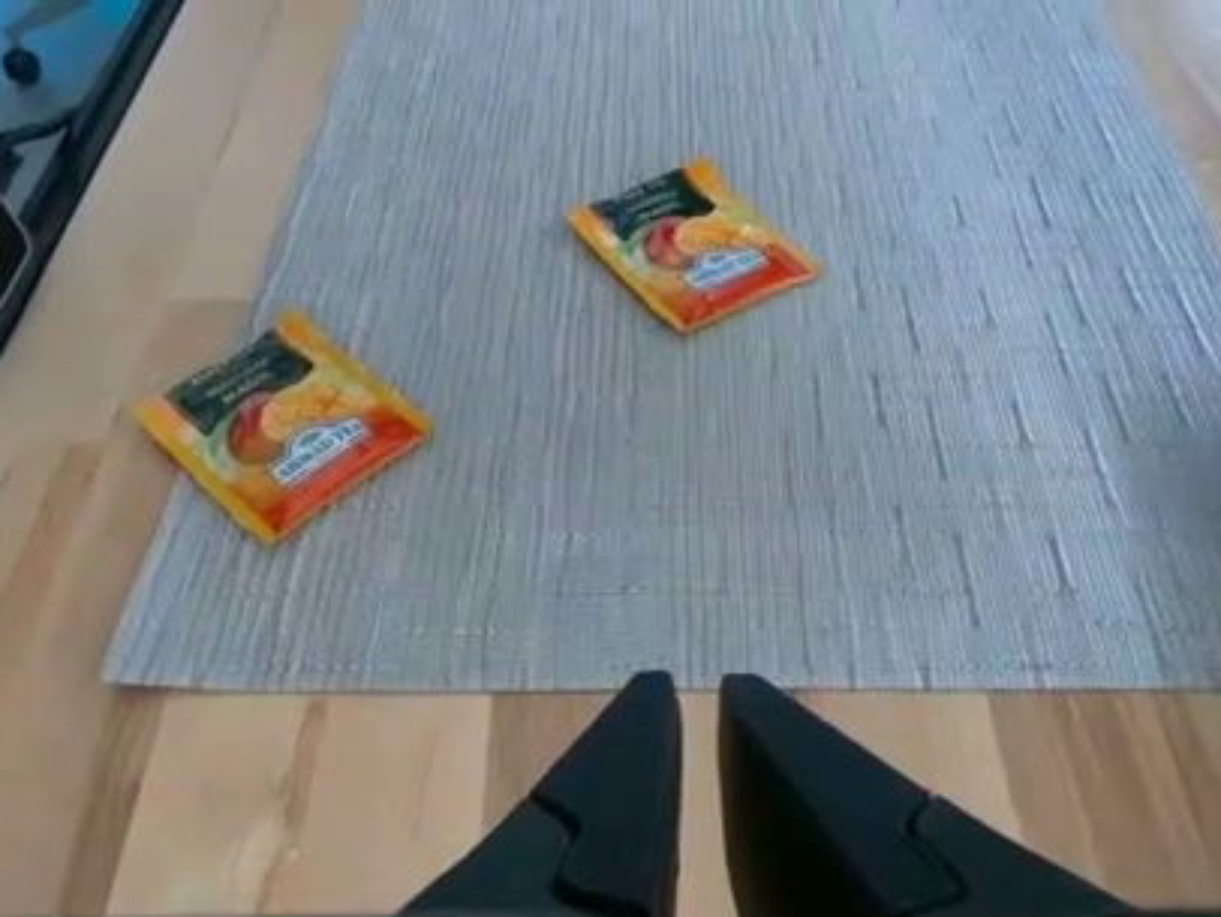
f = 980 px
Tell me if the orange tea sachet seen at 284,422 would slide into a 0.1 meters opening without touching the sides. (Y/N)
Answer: Y
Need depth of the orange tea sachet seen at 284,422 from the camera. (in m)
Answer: 0.310 meters
